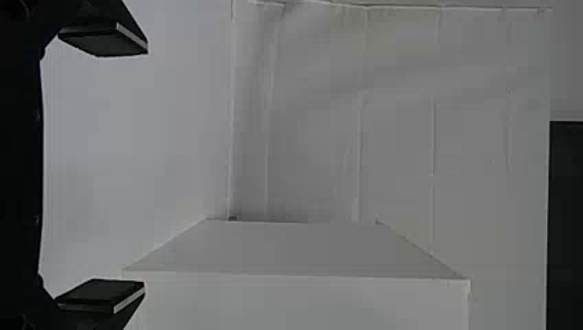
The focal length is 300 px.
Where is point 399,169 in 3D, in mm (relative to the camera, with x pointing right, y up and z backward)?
(337, -8, -920)

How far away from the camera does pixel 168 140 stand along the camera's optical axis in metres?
0.473

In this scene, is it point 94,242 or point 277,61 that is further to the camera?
point 277,61

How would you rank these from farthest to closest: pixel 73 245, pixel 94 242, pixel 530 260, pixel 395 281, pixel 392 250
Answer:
pixel 530 260 > pixel 392 250 > pixel 395 281 > pixel 94 242 > pixel 73 245

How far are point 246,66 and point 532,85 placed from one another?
2.948 ft

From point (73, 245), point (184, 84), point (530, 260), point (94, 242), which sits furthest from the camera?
point (530, 260)

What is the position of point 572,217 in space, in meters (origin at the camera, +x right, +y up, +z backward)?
(0.894, -0.161, -0.933)

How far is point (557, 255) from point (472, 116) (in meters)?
0.518

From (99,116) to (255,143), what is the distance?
61.7cm

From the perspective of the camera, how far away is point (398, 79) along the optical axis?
92.4 centimetres

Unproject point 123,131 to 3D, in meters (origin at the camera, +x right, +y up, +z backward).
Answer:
(-0.198, 0.042, -0.348)

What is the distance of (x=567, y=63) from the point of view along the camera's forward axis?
39.33 inches

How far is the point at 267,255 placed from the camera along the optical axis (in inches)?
16.38

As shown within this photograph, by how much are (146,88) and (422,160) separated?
80.3 cm

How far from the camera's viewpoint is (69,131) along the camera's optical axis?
266 mm

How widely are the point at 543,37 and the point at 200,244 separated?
1174mm

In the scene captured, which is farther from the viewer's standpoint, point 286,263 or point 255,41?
point 255,41

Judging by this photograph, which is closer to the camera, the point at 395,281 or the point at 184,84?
the point at 395,281

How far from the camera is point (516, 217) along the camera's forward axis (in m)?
0.914

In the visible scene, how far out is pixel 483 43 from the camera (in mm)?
926

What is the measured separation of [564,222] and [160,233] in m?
1.173

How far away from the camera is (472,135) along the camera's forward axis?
0.920m

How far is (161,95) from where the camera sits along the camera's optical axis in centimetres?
44.8
